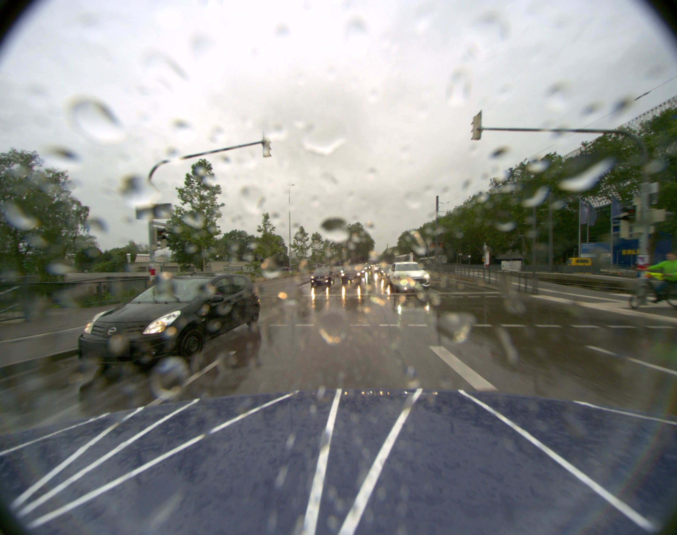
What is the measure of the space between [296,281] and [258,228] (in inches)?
356

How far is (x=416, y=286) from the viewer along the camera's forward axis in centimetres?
1252

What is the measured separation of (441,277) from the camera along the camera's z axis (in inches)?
893

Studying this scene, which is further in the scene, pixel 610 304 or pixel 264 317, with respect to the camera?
pixel 610 304

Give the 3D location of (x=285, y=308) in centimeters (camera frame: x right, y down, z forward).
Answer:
(-209, 148, 922)

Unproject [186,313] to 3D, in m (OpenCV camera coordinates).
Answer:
(-2.64, 0.74, 4.09)

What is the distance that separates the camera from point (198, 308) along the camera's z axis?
4.27 meters

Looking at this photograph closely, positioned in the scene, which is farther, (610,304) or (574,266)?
(574,266)

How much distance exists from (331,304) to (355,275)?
12.1 metres

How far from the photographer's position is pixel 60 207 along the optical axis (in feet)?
86.1

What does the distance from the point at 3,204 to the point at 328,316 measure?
4021 cm

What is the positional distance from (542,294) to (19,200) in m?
46.1

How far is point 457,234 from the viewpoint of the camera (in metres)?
62.1

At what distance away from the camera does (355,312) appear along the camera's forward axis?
342 inches

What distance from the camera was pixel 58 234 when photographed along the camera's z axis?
27.0 meters

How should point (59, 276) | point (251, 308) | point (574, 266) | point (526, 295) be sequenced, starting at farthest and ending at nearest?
point (59, 276), point (574, 266), point (526, 295), point (251, 308)

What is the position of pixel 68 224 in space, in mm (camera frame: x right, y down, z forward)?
(-30833, -5157, 26963)

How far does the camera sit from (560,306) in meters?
8.69

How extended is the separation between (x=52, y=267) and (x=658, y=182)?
233ft

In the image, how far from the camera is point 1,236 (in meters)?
26.8

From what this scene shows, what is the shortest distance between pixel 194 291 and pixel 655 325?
11313 millimetres

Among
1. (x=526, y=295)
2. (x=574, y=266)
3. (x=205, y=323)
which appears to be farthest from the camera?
(x=574, y=266)

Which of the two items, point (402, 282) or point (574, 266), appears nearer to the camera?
point (402, 282)
